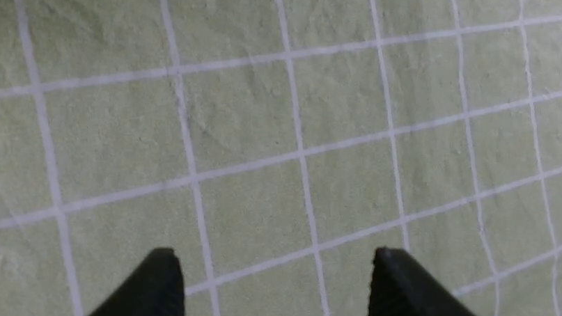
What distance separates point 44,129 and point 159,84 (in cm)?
4.2

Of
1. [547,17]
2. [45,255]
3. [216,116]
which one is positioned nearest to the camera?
[45,255]

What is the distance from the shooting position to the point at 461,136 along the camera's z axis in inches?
11.79

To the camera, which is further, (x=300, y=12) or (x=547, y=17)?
(x=547, y=17)

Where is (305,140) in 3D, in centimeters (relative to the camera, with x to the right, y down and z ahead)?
(1.0, -0.7, 25.3)

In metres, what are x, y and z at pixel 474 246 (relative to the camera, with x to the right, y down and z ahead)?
(0.092, 0.042, 0.305)

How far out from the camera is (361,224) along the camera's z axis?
0.883ft

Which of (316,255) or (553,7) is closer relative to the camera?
(316,255)

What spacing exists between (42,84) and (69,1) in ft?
0.095

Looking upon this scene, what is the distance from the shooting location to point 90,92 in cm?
20.7

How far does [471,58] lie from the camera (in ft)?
0.990

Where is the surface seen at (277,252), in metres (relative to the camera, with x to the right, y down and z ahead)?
(-0.001, 0.037, 0.247)

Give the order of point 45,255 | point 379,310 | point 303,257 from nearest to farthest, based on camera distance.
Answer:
1. point 379,310
2. point 45,255
3. point 303,257

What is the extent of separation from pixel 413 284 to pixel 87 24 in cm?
15.0

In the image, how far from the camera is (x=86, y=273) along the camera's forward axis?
0.683 ft

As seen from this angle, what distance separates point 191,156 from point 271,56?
0.052m

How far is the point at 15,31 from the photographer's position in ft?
0.638

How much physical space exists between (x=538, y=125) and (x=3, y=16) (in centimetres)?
26.0

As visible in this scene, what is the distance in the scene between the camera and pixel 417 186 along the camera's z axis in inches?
11.24

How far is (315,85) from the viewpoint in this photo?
255mm

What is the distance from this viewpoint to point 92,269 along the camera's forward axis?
20.9cm

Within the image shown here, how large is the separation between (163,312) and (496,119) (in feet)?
0.830

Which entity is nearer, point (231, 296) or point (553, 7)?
point (231, 296)
